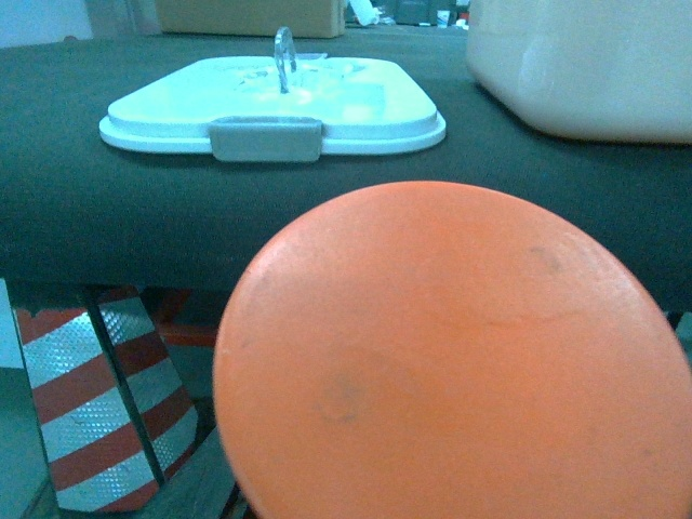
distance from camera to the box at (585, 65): 24.4 centimeters
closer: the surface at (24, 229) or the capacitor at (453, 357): the capacitor at (453, 357)
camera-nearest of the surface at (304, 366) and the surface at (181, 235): the surface at (304, 366)
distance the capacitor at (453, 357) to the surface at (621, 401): 2.4 centimeters
